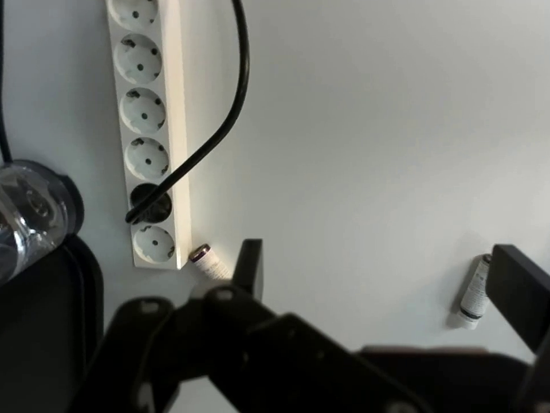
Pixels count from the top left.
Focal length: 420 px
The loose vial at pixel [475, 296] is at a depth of 402 mm.
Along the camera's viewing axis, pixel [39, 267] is 420 mm out.
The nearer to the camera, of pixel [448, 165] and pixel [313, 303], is pixel [448, 165].
